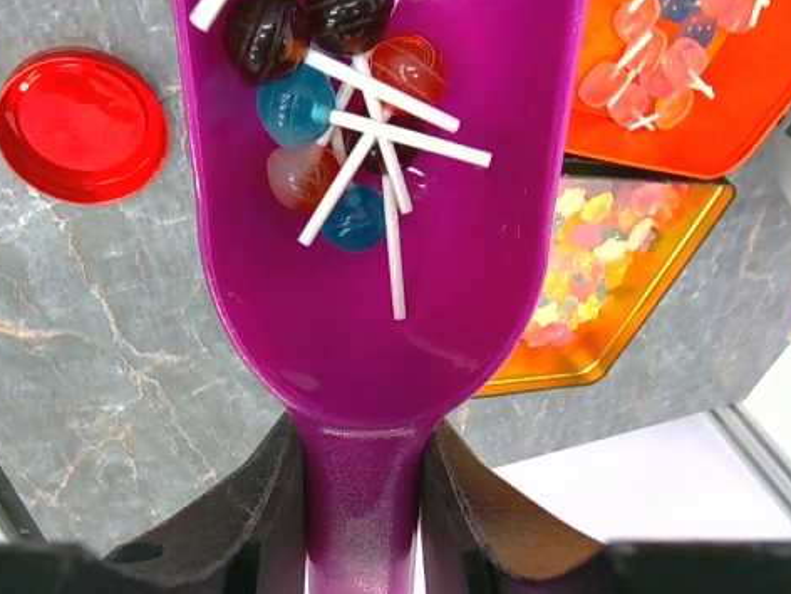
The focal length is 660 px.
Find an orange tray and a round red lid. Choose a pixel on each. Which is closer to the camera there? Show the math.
Orange tray: pixel (780, 81), depth ≈ 31.8 cm
Round red lid: pixel (81, 125), depth ≈ 26.8 cm
Compare the depths: 26.8 < 31.8
Answer: round red lid
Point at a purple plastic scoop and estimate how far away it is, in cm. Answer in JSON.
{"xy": [377, 317], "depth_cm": 12.9}
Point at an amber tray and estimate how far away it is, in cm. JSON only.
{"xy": [679, 232], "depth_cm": 39.5}
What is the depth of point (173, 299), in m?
0.353
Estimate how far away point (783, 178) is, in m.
0.351
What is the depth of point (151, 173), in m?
0.284
